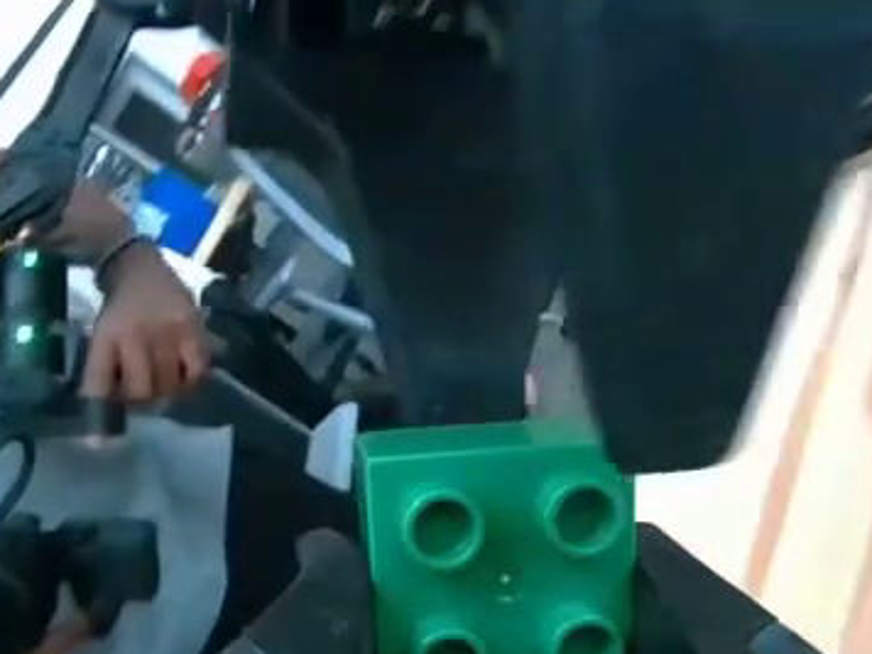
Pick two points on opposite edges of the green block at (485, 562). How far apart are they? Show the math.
True size ≈ 3.0 cm
Edge pixels: (374, 573), (632, 549)
Size in the image = √((632 − 374)² + (573 − 549)²) = 259 px
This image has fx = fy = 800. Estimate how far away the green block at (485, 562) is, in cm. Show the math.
Distance = focal length × true size / size in the image = 800 × 3.0 / 259 = 9.3 cm
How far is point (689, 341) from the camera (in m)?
0.069
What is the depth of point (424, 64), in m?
0.132
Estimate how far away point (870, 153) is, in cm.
48.8
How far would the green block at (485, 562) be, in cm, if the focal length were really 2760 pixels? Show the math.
Distance = focal length × true size / size in the image = 2760 × 3.0 / 259 = 32.0 cm
